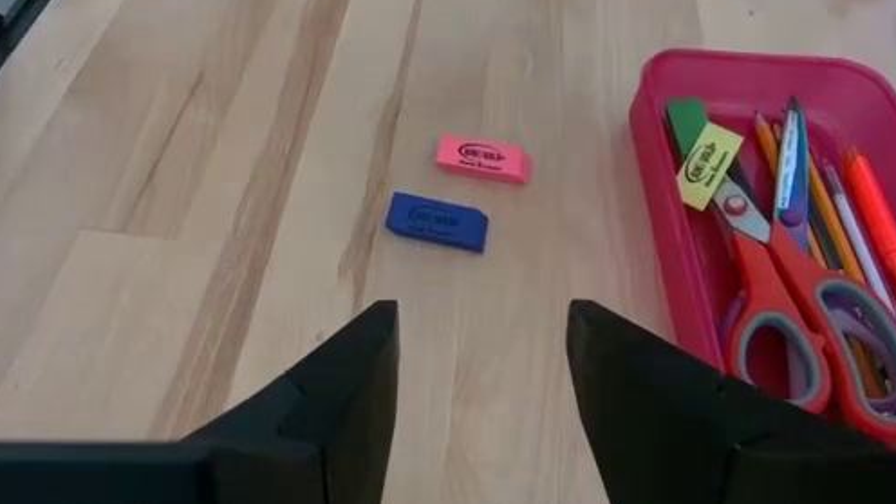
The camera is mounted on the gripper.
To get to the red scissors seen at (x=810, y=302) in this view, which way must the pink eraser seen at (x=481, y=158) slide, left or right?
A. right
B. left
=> A
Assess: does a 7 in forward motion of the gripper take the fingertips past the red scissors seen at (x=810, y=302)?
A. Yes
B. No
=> A
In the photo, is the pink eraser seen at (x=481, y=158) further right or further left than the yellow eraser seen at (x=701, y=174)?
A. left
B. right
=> A
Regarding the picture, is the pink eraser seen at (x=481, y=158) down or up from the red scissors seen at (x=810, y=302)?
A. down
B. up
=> B
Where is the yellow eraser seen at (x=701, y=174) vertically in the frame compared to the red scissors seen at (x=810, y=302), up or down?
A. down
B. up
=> B
